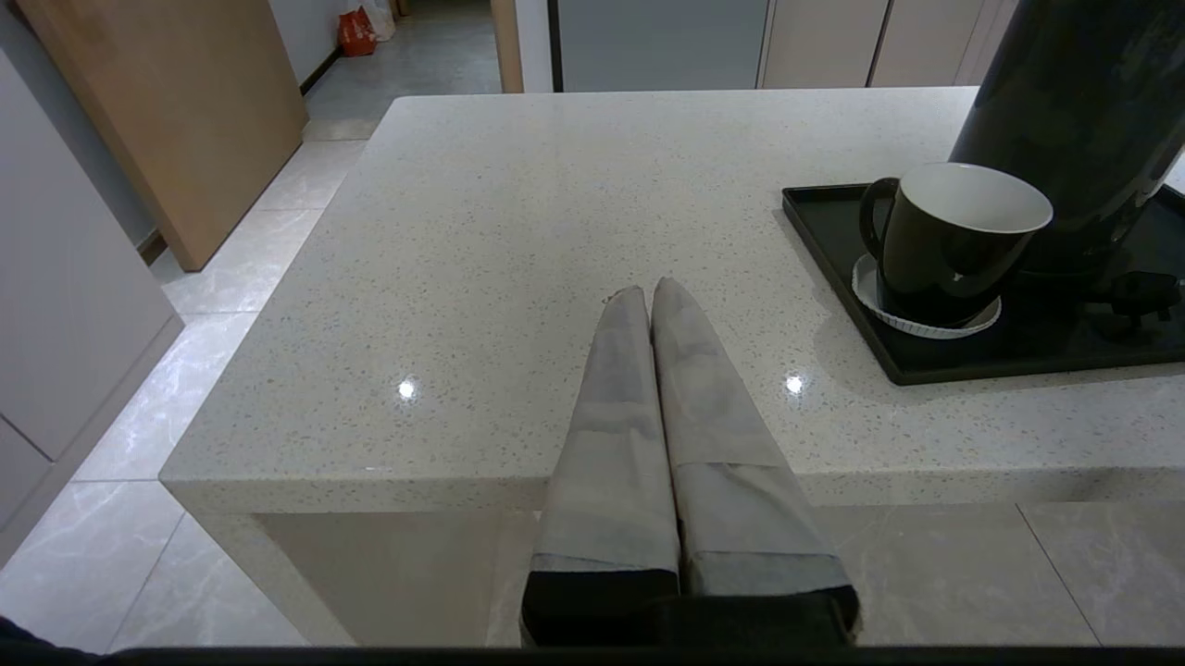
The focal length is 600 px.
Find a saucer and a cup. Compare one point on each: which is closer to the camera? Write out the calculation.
Saucer: at (866, 288), depth ≈ 44.7 cm
Cup: at (968, 214), depth ≈ 38.6 cm
Comparison: 38.6 < 44.7
Answer: cup
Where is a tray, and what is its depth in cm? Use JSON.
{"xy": [1055, 334], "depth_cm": 42.2}
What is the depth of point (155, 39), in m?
1.554
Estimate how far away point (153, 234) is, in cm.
163.0
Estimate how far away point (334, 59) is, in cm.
302.3
